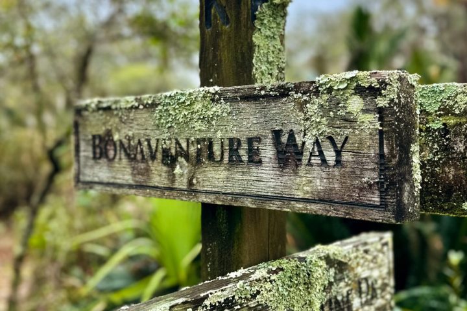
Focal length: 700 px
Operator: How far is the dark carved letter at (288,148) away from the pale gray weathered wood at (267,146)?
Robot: 2.8 cm
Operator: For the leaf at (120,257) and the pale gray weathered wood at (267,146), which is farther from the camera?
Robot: the leaf
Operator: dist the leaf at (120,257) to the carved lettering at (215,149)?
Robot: 103.1 cm
